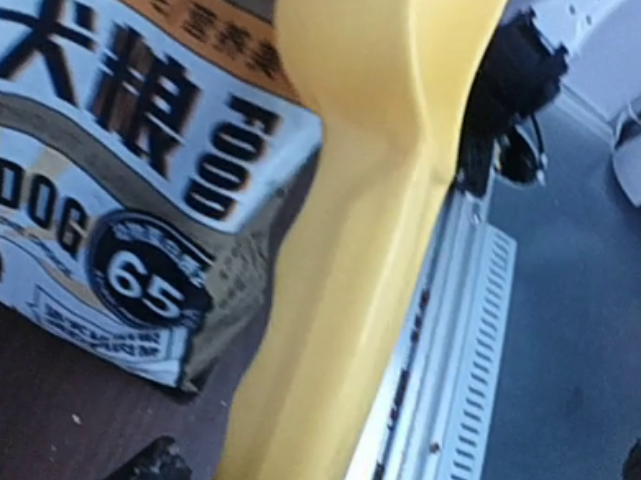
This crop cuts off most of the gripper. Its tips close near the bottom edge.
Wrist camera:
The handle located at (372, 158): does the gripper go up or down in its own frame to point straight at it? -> up
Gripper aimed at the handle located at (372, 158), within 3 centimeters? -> no
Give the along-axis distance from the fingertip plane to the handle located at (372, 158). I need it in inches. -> 1.4
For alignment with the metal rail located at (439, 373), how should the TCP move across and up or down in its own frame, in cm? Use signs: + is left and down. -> (-2.4, 22.3)
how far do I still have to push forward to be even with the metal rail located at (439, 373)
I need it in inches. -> 10.5
